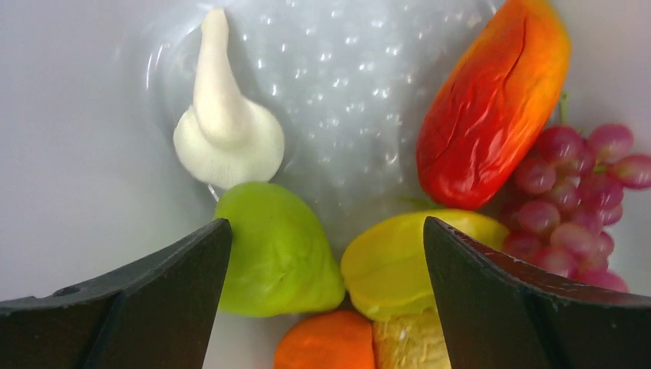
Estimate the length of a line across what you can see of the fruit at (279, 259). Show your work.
Physical size ~ 5.9 cm
Endpoints: (276, 185), (282, 314)
Size in pixels = sqrt((282 - 276)**2 + (314 - 185)**2) = 129 px
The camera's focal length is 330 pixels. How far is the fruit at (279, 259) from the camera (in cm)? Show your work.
Distance = focal length * physical size / size in pixels = 330 * 5.9 / 129 = 15.1 cm
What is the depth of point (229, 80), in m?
0.171
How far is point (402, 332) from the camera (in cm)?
16.9
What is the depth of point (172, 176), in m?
0.213
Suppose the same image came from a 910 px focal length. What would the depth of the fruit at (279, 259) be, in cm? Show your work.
Distance = focal length * physical size / size in pixels = 910 * 5.9 / 129 = 41.6 cm
